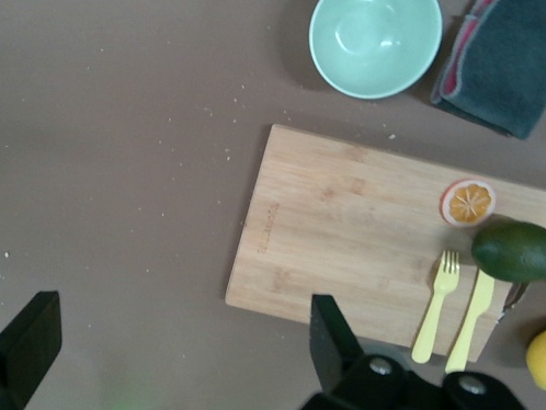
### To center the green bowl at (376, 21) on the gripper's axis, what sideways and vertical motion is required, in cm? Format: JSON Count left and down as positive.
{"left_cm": -17.1, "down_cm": -15.7}

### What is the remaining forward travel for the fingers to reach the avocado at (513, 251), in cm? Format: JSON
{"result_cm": 25.1}

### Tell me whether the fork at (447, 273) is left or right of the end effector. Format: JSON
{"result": "right"}

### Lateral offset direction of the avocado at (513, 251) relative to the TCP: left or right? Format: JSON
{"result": "right"}

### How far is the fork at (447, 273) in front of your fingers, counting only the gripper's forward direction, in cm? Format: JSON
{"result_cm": 30.7}

